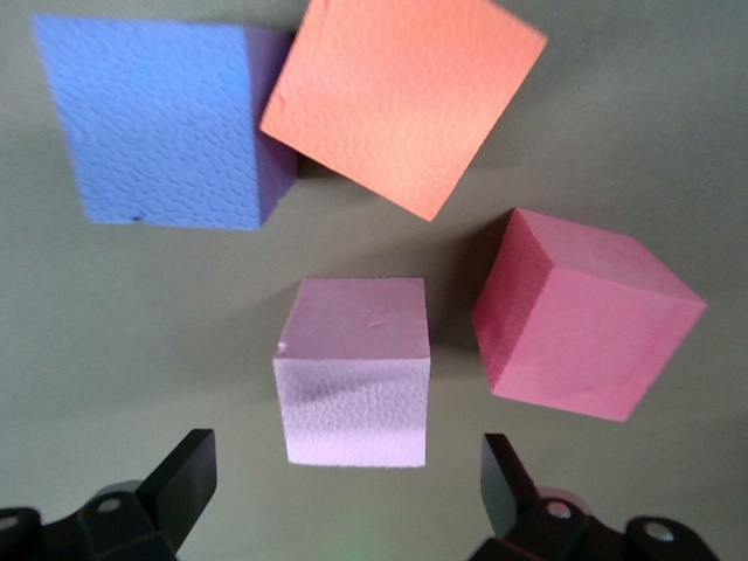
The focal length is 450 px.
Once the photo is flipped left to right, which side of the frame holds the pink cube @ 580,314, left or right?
left
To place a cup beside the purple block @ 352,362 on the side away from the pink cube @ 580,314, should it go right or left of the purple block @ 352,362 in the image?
left
